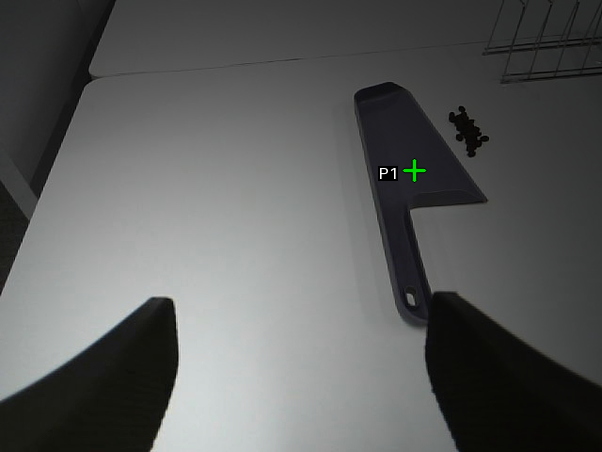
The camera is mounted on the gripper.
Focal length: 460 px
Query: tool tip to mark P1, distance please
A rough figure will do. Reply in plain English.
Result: The Euclidean distance from the gripper fingertips to mark P1 is 41 centimetres.
